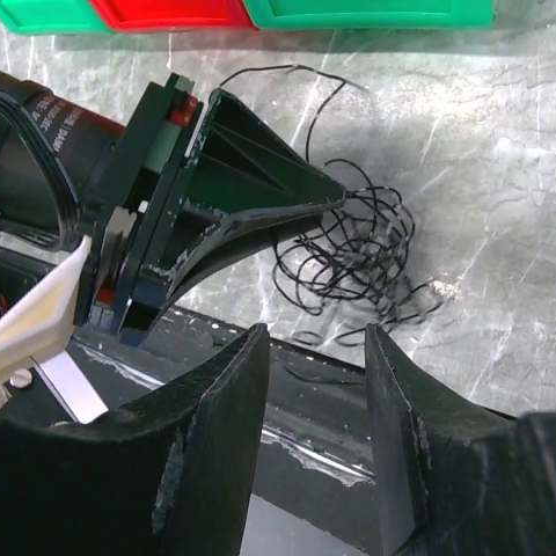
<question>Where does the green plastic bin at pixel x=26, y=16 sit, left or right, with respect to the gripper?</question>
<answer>left</answer>
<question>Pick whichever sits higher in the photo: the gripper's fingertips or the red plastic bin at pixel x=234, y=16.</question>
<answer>the red plastic bin at pixel x=234, y=16</answer>
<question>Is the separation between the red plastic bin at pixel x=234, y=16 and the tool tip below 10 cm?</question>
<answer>nope</answer>
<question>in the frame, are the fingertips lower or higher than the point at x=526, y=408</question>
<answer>higher</answer>
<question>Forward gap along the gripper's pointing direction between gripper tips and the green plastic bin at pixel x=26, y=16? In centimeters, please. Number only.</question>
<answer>26.9</answer>
